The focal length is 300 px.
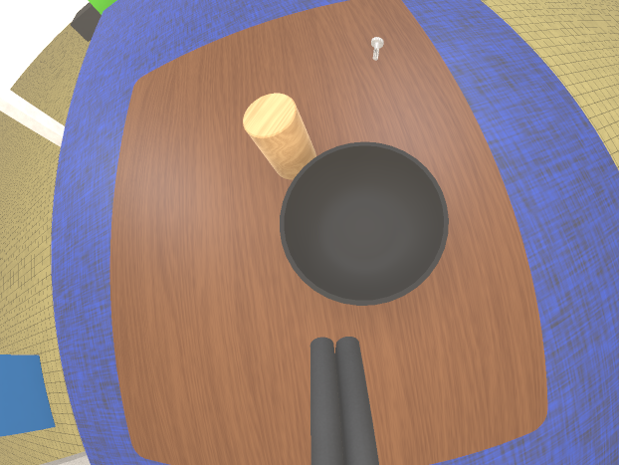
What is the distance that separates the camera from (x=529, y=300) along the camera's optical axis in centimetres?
16.2

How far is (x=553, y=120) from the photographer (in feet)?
0.611

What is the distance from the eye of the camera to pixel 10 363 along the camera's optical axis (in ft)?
2.798

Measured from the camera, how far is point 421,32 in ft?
0.776

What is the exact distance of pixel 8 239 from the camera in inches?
55.64

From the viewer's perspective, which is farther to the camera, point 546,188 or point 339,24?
point 339,24

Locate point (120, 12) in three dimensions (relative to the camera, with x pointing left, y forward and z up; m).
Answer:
(0.425, 0.439, 0.499)

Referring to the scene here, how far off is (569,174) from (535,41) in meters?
1.397

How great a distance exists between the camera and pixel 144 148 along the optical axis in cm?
27.4

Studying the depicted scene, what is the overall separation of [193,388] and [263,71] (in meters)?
0.295

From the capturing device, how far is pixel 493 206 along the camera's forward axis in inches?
7.25

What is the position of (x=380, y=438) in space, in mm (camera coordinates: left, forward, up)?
(-48, 162, -139)

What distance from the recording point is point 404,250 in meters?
0.186

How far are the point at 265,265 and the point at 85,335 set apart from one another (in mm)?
224

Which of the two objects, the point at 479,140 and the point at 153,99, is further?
the point at 153,99

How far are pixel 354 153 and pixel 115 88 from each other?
378 millimetres

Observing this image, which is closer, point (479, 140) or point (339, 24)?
point (479, 140)
